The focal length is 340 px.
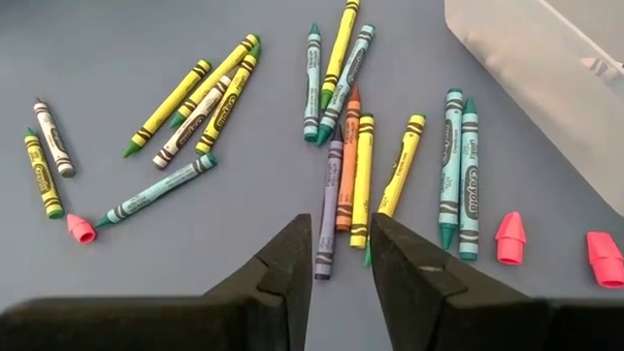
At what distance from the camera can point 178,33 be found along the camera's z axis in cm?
27.3

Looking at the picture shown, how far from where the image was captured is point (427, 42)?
21.7 centimetres

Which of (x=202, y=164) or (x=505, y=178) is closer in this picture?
(x=505, y=178)

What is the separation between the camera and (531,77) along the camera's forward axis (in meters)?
0.165

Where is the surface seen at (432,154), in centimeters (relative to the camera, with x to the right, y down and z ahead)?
(6.8, -1.2, 19.1)

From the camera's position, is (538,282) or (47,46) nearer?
(538,282)

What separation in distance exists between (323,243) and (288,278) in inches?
4.67

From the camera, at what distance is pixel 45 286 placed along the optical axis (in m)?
0.218

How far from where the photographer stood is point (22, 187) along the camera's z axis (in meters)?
0.253

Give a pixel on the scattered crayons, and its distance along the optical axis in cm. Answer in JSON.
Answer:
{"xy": [349, 178], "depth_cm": 19.1}

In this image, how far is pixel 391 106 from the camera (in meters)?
0.207

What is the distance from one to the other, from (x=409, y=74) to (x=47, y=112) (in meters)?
0.281

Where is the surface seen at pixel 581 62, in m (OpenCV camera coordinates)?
(0.105, -0.044, 0.131)

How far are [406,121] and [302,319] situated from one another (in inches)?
5.85

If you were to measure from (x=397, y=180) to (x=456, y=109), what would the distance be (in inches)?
2.09

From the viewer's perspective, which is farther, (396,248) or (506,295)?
(396,248)

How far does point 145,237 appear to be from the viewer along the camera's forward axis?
21.3cm

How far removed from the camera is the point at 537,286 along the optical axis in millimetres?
158
